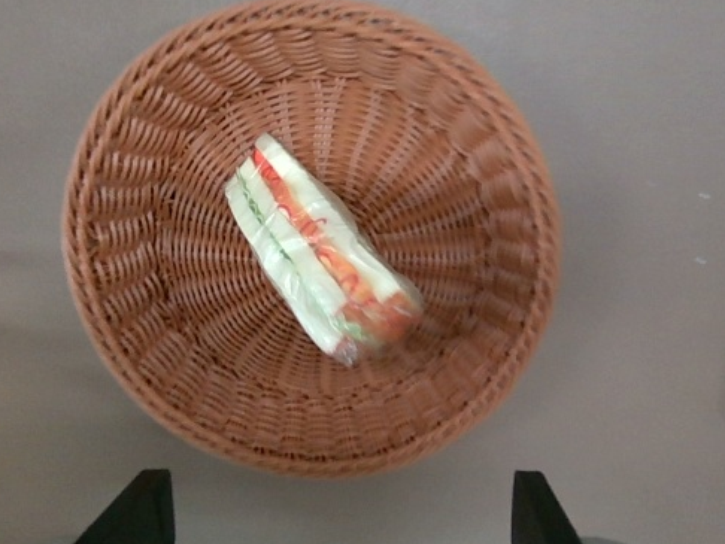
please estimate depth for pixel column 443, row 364 Roughly 0.395 m from the viewpoint.
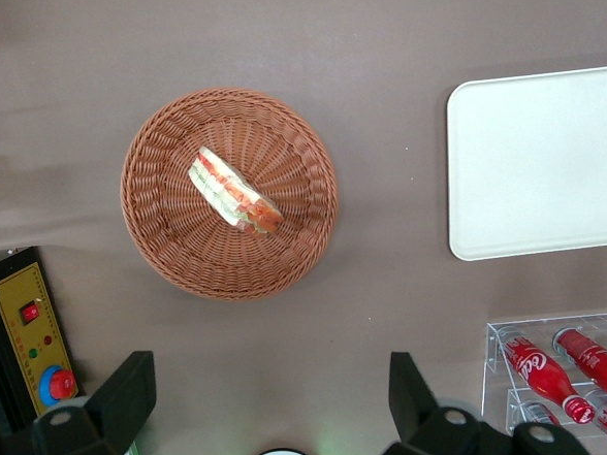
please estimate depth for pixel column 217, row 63 Roughly 0.549 m from the viewpoint.
